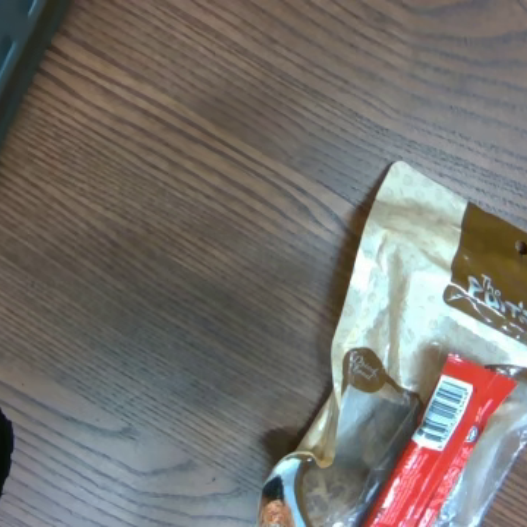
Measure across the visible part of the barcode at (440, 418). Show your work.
True size ≈ 3.3 cm
Edges: (428, 447), (459, 379)
Size in the image = sqrt((459 - 428)^2 + (447 - 379)^2) = 75 px
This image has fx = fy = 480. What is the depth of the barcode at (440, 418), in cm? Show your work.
Depth = focal length * true size / size in the image = 480 * 3.3 / 75 = 21.1 cm
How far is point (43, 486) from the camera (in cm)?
26.3
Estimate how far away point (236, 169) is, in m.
0.244
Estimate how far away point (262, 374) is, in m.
0.254
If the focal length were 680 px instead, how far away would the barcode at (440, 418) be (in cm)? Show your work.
Depth = focal length * true size / size in the image = 680 * 3.3 / 75 = 29.9 cm
